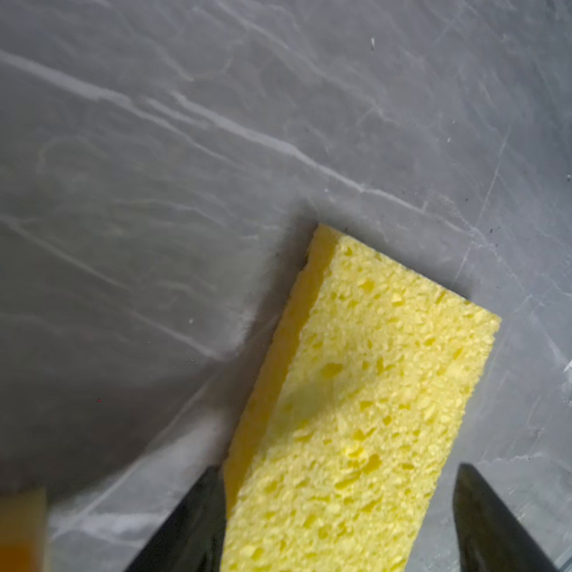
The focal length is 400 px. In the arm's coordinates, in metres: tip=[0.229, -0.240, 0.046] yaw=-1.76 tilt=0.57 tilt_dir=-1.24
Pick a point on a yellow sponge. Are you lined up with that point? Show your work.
Yellow sponge: at (353, 405)
Going straight down, the gripper lands at: (302, 443)
Offset right in the picture ~ 0.016 m
Offset up in the picture ~ 0.006 m
Picture right, in the arm's axes = (cos(yaw), sin(yaw)) = (cos(-1.76), sin(-1.76)) = (-0.188, -0.982)
Picture up, in the arm's axes = (-sin(yaw), cos(yaw)) = (0.982, -0.188)
Move = offset right * picture right + offset up * picture up = 0.016 * (-0.188, -0.982) + 0.006 * (0.982, -0.188) = (0.003, -0.017) m
Goal = tip + move = (0.229, -0.240) + (0.003, -0.017) = (0.232, -0.257) m
Length of the move = sqrt(0.003**2 + (-0.017)**2) = 0.017 m
Lined up (within 0.02 m)? 0.017 < 0.02, so yes
